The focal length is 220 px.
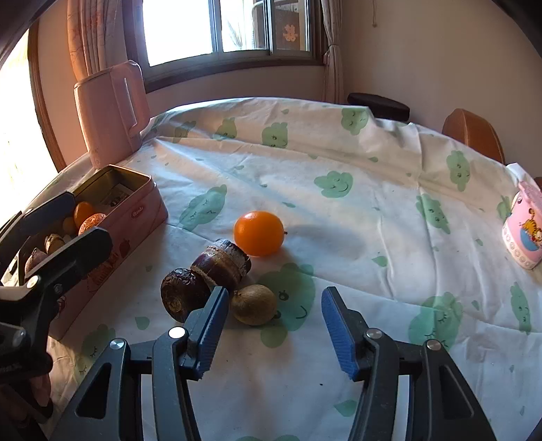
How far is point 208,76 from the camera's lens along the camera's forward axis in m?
1.080

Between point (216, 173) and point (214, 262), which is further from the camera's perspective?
point (216, 173)

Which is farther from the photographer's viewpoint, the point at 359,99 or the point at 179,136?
the point at 359,99

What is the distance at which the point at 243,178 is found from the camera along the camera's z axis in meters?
0.251

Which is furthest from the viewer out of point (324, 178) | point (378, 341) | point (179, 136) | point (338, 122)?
point (179, 136)

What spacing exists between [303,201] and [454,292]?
169 millimetres

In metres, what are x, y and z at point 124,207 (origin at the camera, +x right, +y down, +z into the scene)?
(-0.134, -0.014, 0.162)

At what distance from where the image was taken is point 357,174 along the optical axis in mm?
255

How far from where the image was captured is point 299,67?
1.544 meters

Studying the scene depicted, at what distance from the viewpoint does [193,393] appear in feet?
0.302

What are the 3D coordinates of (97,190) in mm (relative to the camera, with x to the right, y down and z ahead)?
(-255, -50, 237)

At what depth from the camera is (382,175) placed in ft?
0.829

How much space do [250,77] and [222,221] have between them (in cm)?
149.7

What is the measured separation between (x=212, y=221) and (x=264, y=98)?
10.41 inches

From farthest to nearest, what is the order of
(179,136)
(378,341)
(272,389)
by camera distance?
(179,136), (272,389), (378,341)

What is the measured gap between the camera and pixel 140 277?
156 mm

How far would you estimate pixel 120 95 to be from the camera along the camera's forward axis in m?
0.298

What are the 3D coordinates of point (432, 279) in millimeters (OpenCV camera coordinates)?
(131, 45, 132)

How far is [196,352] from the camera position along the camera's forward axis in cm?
6.4

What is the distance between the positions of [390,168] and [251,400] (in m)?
0.294

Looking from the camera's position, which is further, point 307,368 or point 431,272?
point 431,272

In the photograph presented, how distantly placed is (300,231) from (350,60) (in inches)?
97.93

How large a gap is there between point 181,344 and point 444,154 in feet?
1.169
